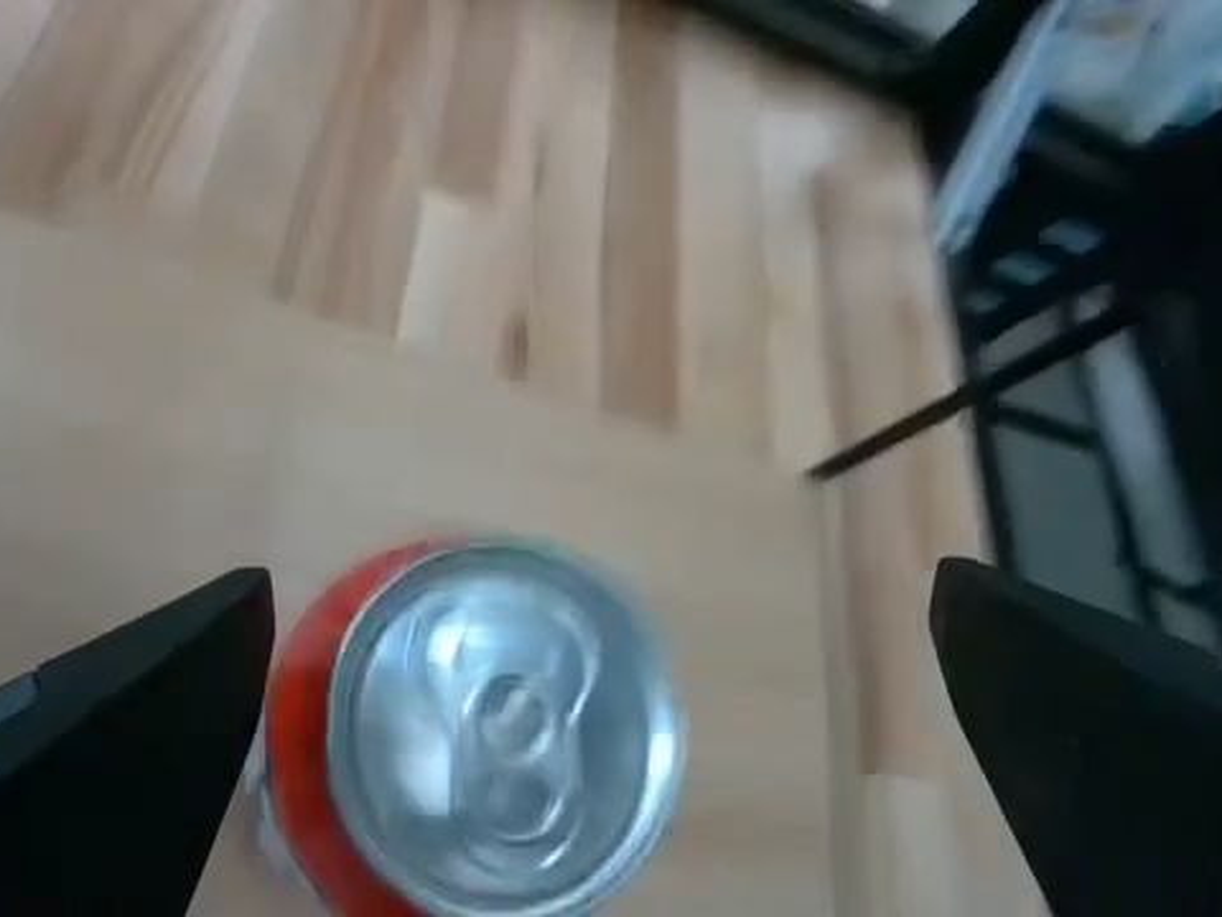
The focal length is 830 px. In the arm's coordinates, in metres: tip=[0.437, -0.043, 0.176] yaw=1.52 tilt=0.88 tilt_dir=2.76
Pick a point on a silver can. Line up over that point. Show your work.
Silver can: at (467, 844)
Spot straight below the gripper: (524, 651)
Offset right in the image ≈ -0.009 m
Offset up in the image ≈ -0.027 m
Image right, in the arm's axes = (cos(yaw), sin(yaw)) = (cos(1.52), sin(1.52)) = (0.051, 0.999)
Image up, in the arm's axes = (-sin(yaw), cos(yaw)) = (-0.999, 0.051)
Move = offset right × image right + offset up × image up = -0.009 × (0.051, 0.999) + (-0.027) × (-0.999, 0.051) = (0.027, -0.010) m
New position = tip + move = (0.437, -0.043) + (0.027, -0.010) = (0.464, -0.053) m
Length of the move = √(0.027² + (-0.010)²) = 0.029 m
Lined up before the move (within 0.02 m)? 0.029 ≥ 0.02, so no
